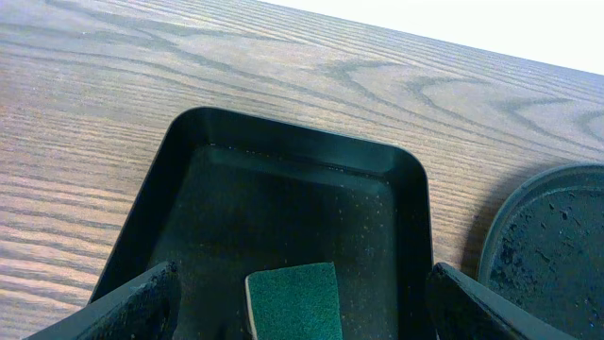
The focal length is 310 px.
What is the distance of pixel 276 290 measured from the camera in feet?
0.59

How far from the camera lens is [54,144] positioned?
238 millimetres

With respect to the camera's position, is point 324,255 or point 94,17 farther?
point 94,17

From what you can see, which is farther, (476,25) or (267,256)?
(476,25)

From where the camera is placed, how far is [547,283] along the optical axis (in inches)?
9.50

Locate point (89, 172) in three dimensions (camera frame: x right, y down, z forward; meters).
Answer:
(-0.164, 0.001, 0.231)

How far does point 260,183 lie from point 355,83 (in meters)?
0.16

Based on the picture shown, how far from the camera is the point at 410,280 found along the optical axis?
21.2 centimetres

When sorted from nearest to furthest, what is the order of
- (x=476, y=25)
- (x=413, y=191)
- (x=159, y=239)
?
(x=159, y=239)
(x=413, y=191)
(x=476, y=25)

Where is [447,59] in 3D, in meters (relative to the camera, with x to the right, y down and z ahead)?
(0.179, -0.139, 0.379)

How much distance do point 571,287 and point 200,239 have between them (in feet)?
0.96

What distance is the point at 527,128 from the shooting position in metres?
0.34

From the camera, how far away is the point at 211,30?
338 mm

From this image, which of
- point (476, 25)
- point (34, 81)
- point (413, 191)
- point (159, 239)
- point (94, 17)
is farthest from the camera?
point (476, 25)

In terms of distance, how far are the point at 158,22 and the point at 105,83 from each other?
101 mm

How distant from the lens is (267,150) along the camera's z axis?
25.8cm

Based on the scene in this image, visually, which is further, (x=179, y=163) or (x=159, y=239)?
(x=179, y=163)

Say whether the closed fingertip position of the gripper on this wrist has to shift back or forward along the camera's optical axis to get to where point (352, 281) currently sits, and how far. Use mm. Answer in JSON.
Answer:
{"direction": "forward", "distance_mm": 123}

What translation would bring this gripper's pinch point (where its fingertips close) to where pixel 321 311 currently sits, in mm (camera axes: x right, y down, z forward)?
(11, 48, 83)

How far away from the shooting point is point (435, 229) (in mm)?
254

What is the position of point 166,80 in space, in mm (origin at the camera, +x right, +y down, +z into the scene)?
(-131, -85, 290)

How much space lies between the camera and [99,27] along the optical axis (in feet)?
1.02

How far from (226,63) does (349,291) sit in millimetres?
246

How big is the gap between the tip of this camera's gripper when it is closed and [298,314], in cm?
9.3

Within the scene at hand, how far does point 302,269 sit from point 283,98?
17.6 cm

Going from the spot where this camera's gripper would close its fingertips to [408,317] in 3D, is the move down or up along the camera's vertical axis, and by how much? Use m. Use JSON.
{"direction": "down", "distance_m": 0.065}

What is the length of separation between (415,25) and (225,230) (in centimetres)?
33.7
